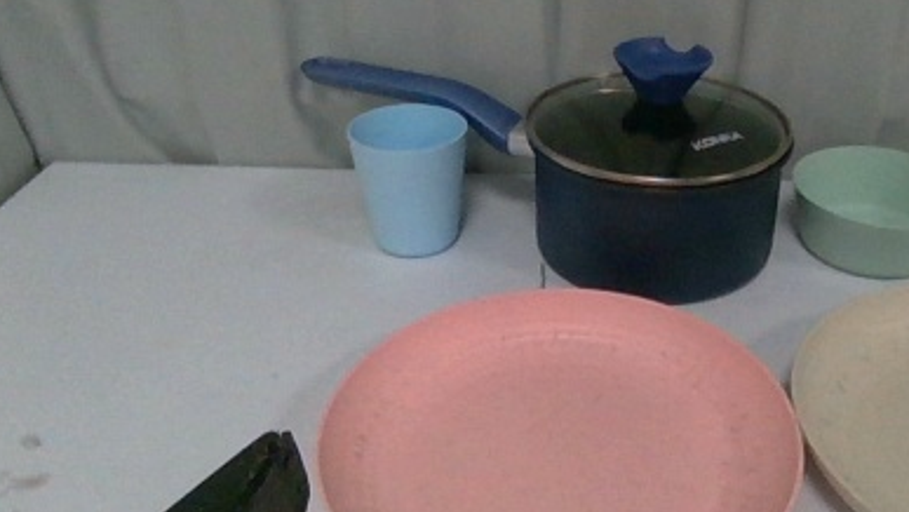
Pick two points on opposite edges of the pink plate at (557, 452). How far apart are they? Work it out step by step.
Real span ≈ 22.2 cm
Edge pixels: (318, 463), (802, 463)
Span in pixels = 802 - 318 = 484 px
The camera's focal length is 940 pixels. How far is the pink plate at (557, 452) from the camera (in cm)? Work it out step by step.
Distance = focal length · real span / span in pixels = 940 · 22.2 / 484 = 43.1 cm
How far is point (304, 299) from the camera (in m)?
0.592
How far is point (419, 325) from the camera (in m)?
0.512
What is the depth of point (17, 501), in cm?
44.2
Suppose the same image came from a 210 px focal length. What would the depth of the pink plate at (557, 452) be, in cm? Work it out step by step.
Distance = focal length · real span / span in pixels = 210 · 22.2 / 484 = 9.6 cm
